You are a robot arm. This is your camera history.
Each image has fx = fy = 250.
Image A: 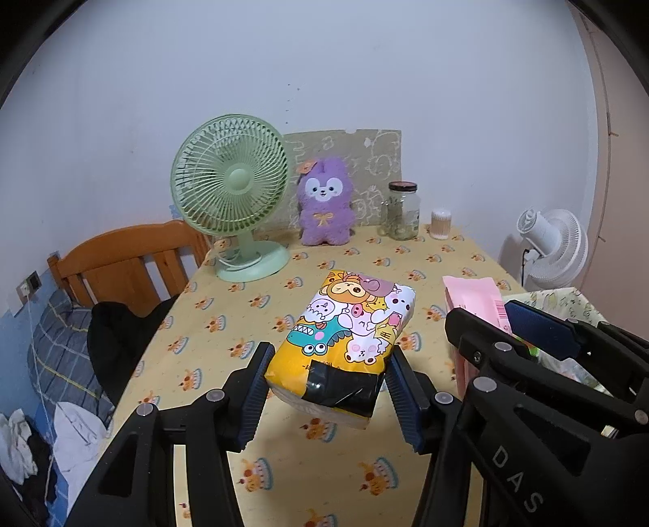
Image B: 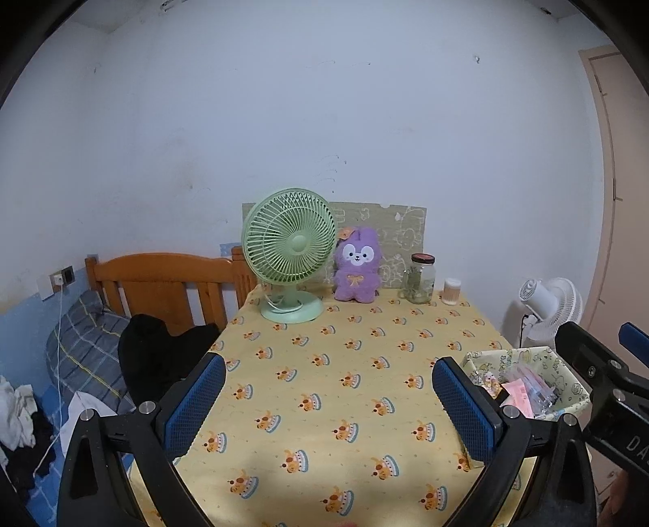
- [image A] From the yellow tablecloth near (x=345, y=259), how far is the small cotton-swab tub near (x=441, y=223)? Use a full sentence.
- Between the yellow tablecloth near (x=345, y=259) and the small cotton-swab tub near (x=441, y=223), the distance is 27.4 centimetres.
